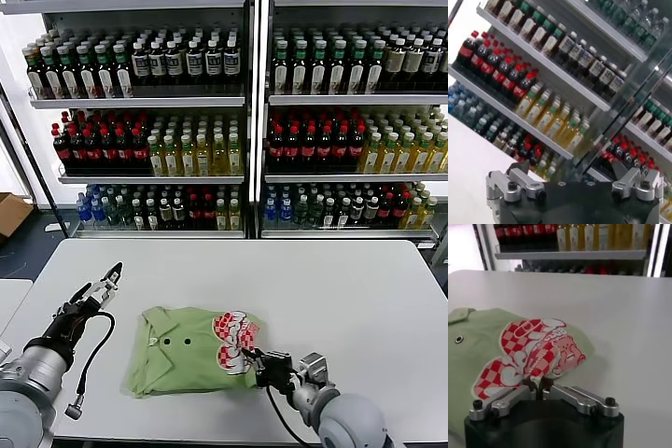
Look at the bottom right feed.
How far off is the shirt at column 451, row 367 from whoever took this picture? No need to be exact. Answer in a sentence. The depth is 280 millimeters.
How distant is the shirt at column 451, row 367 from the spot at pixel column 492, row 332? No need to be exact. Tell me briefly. roughly 88 millimeters
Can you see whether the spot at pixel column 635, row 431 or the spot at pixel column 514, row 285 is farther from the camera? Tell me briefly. The spot at pixel column 514, row 285, by depth.
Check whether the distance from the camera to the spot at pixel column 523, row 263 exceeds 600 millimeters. Yes
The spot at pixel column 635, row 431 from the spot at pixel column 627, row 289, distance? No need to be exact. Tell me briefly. About 325 millimeters apart.
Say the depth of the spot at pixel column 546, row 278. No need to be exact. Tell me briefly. Maybe 571 millimeters.
